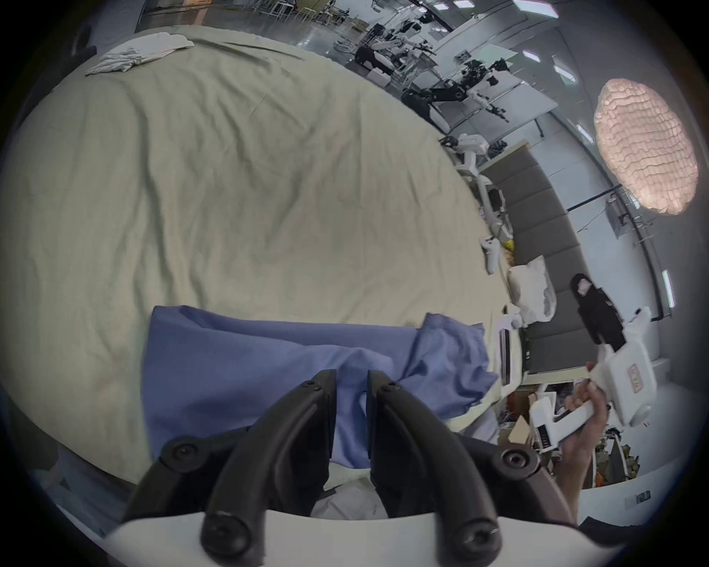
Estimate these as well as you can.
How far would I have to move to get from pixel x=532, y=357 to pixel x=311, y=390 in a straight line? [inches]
37.3

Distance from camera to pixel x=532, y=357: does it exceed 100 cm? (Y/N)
N.

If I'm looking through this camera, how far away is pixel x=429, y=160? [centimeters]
52.7

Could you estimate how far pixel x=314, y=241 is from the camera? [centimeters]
22.4

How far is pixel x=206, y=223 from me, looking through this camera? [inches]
6.3

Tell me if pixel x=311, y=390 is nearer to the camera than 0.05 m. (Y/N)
N.

